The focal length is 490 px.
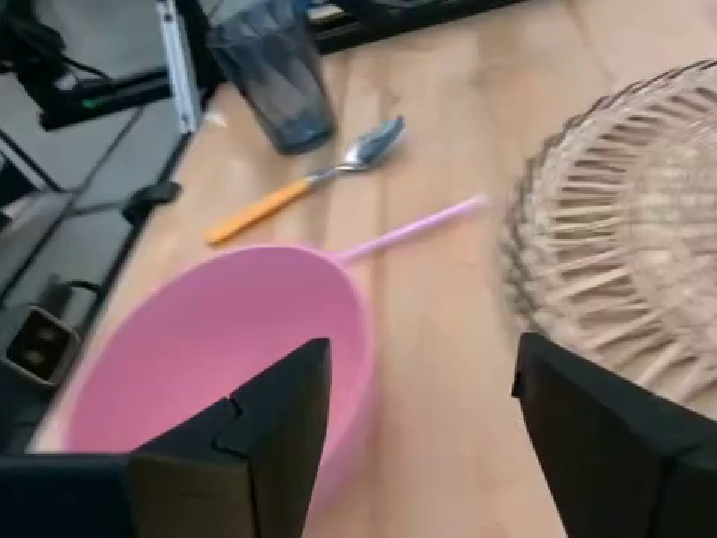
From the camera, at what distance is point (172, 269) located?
1.303 ft

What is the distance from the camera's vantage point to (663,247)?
263mm

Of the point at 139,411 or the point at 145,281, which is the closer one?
the point at 139,411

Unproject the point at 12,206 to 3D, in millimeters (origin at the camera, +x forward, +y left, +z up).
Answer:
(2424, 1706, 306)

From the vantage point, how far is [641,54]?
1.322ft

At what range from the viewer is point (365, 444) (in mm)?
247

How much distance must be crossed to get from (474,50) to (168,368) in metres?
0.43

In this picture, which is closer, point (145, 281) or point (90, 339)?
point (90, 339)

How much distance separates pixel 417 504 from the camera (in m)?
0.22

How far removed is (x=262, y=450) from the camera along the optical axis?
2.44 inches

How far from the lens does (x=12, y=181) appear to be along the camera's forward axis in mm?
2440

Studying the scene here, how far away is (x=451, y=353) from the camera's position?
267 millimetres

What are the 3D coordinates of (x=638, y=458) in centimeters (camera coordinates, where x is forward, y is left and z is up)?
(6.3, -3.7, -2.5)

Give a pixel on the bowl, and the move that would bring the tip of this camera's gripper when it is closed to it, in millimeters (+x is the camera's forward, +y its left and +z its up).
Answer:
(223, 351), offset (172, 91, -29)

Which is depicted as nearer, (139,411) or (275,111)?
(139,411)

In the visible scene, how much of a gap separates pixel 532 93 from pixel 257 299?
11.87 inches

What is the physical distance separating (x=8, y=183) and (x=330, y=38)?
8.209 feet

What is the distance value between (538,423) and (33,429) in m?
0.35
